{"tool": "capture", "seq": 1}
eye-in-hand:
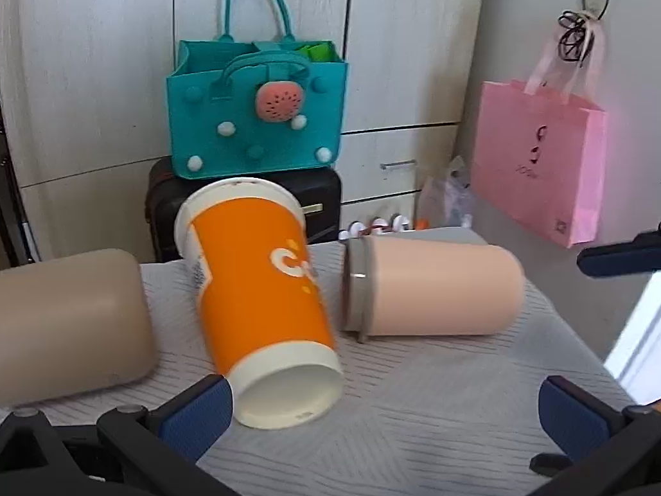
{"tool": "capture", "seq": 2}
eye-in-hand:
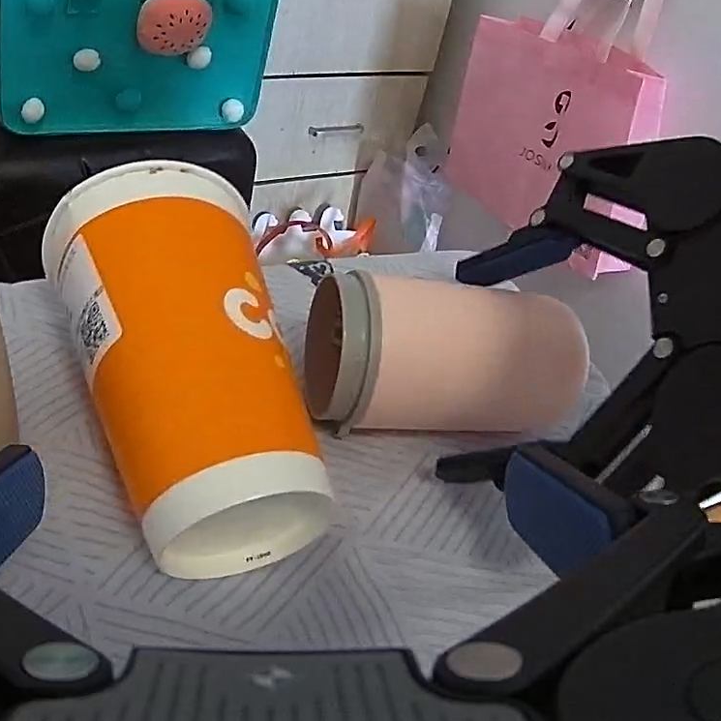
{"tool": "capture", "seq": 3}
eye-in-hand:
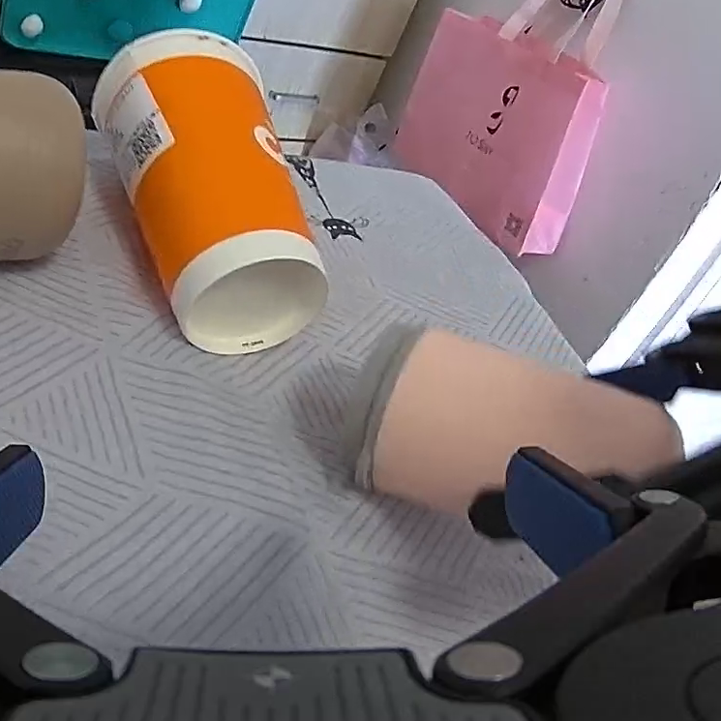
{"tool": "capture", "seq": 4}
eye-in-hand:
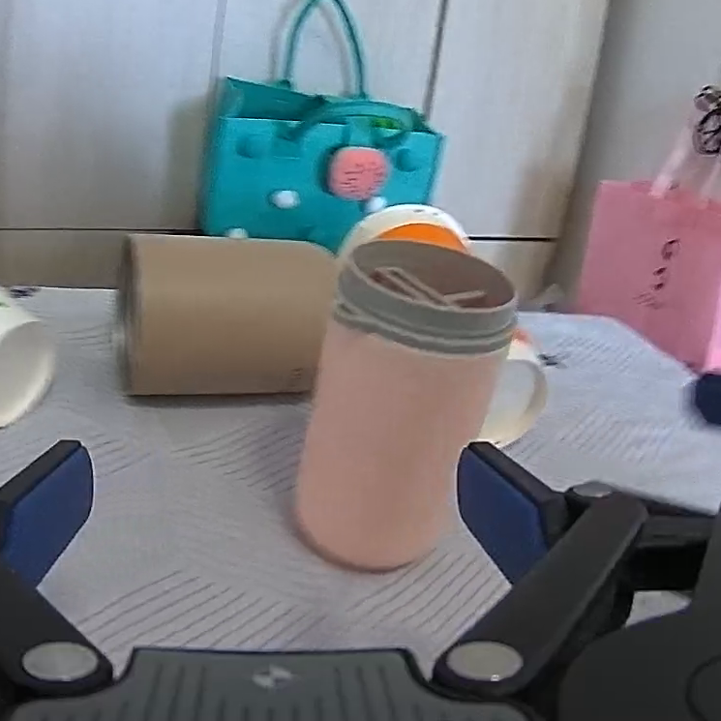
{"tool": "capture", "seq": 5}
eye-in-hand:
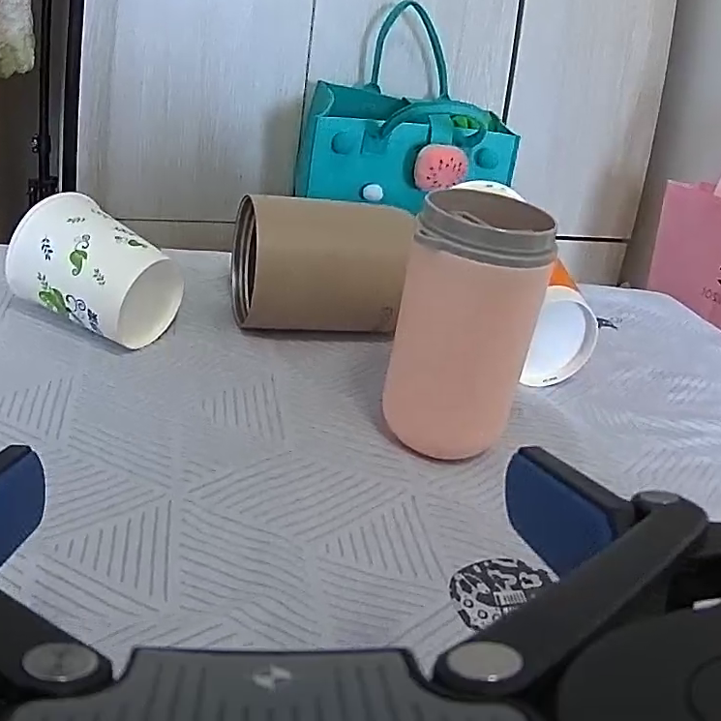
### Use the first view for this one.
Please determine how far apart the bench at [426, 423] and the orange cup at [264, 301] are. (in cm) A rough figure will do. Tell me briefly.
~11 cm

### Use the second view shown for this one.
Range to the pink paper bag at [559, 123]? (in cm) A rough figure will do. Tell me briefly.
Looks like 83 cm.

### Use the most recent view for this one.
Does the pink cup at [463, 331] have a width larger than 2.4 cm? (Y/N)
Y

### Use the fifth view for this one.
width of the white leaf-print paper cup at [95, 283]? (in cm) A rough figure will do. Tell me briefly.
6 cm or so.

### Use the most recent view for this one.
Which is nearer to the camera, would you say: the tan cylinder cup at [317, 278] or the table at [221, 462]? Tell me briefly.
The table.

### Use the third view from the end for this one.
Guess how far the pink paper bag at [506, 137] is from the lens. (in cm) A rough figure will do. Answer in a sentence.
The depth is 93 cm.

